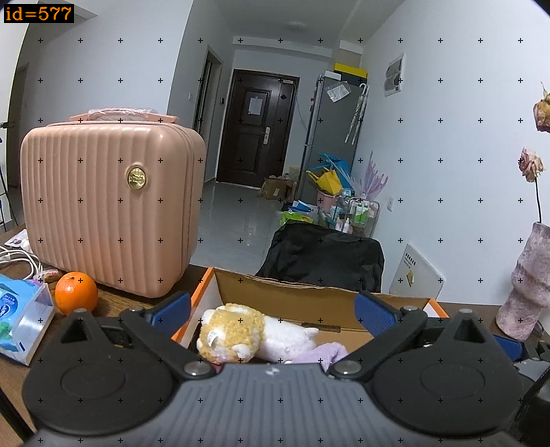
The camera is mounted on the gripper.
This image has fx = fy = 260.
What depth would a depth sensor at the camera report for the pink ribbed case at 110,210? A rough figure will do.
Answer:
about 26 centimetres
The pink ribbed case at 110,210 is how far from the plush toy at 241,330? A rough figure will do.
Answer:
about 21 centimetres
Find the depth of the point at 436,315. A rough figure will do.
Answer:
about 30 centimetres
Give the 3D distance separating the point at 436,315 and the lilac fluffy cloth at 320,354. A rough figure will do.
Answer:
about 21 centimetres
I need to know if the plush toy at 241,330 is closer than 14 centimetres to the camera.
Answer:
nope
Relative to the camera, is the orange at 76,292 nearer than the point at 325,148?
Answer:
yep
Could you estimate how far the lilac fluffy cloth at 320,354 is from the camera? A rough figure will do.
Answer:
about 21 centimetres
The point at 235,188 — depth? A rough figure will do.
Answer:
about 439 centimetres
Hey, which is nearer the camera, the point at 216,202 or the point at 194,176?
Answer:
the point at 194,176
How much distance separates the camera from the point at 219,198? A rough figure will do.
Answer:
about 370 centimetres
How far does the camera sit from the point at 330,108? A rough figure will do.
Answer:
about 251 centimetres
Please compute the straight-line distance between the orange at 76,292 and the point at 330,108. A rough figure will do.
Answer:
about 279 centimetres
